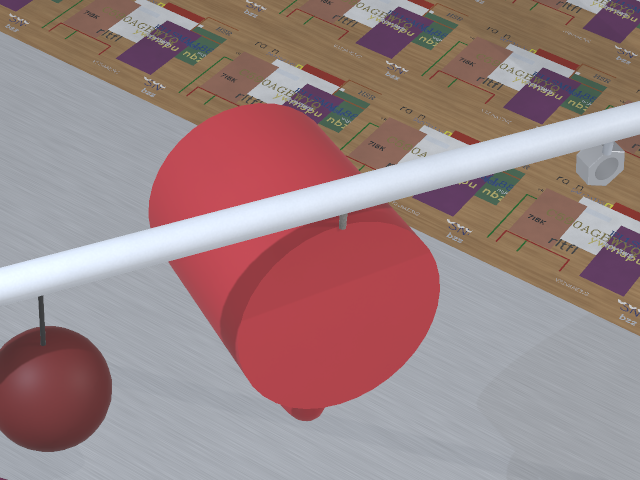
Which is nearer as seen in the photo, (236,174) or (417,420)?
(236,174)

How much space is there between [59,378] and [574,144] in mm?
202

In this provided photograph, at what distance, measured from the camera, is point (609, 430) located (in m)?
0.970

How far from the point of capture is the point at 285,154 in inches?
25.49

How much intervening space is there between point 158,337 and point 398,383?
14.0 cm

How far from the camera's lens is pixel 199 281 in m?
0.643

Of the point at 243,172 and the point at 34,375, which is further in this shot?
the point at 243,172

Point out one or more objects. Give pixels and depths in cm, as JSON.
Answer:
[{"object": "mug", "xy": [302, 281], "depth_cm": 61.5}]

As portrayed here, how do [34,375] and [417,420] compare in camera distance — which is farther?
[417,420]

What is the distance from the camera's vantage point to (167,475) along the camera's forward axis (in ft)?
3.033

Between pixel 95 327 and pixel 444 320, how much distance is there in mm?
204

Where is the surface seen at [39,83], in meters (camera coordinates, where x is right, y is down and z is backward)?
(-0.188, -0.105, -1.171)

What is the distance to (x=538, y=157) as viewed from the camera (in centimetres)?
62.4

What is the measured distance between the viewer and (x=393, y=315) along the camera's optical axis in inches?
25.30

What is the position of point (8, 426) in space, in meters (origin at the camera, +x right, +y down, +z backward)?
(-0.104, 0.062, -0.580)

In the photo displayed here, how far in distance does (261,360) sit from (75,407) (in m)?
0.078

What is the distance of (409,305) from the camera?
2.111 ft

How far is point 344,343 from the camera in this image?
0.639 meters
